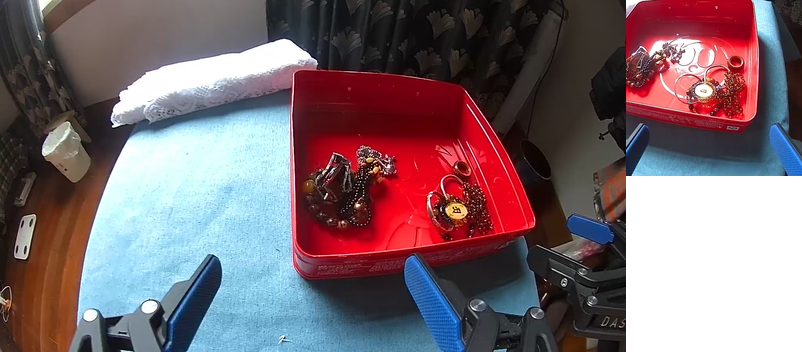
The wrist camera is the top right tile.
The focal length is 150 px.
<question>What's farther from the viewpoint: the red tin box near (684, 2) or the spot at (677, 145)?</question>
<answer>the red tin box near (684, 2)</answer>
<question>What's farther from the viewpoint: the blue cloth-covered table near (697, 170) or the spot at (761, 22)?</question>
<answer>the spot at (761, 22)</answer>
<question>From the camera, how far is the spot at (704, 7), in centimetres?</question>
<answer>approx. 27.9 centimetres</answer>
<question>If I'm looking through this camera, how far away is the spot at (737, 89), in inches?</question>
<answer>approx. 9.0 inches</answer>
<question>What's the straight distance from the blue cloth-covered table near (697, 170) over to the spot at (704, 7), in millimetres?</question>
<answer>approx. 291 millimetres</answer>
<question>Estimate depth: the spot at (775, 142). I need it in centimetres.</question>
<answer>approx. 10.1 centimetres</answer>
